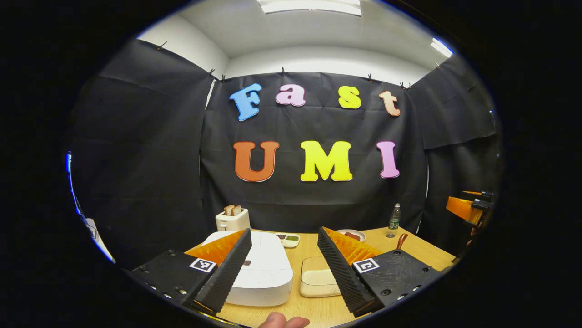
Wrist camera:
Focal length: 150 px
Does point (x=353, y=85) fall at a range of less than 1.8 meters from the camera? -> yes
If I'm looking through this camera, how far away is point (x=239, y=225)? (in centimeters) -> around 60.6 centimeters
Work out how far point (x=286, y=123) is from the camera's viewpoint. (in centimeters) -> around 92.1 centimeters
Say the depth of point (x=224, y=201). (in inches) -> around 35.0 inches
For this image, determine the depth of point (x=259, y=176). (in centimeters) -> around 89.9 centimeters
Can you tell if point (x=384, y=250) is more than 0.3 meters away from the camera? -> yes
